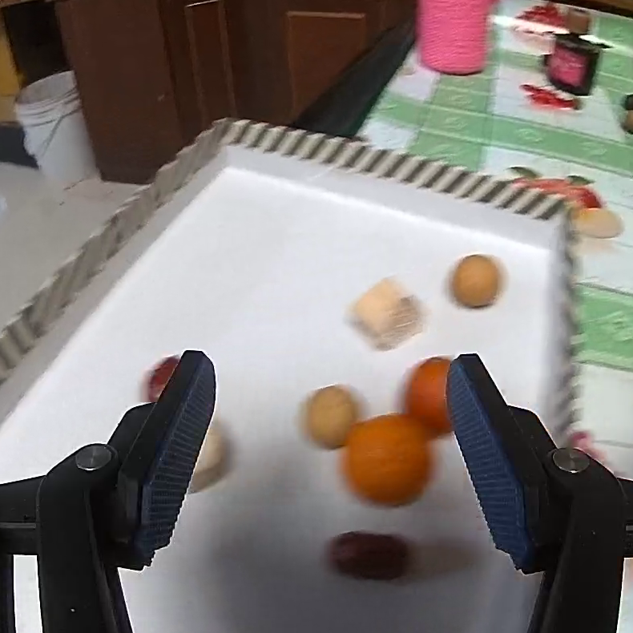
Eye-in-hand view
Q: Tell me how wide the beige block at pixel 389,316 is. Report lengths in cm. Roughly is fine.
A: About 3 cm.
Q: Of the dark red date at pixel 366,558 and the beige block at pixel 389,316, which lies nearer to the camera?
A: The dark red date.
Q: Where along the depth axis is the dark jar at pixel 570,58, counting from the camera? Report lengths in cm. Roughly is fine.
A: About 45 cm.
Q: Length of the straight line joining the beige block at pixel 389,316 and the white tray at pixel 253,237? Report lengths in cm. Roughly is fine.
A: About 10 cm.
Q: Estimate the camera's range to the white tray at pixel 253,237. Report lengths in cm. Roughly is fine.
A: About 28 cm.
